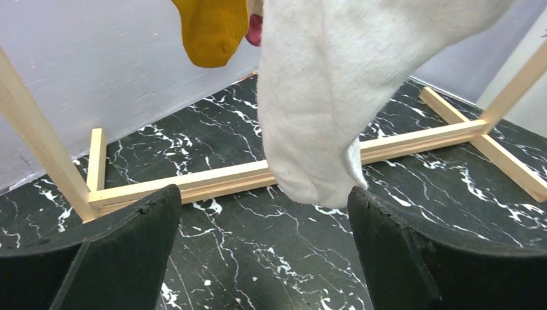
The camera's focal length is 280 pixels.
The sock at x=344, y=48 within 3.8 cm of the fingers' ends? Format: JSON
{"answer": false}
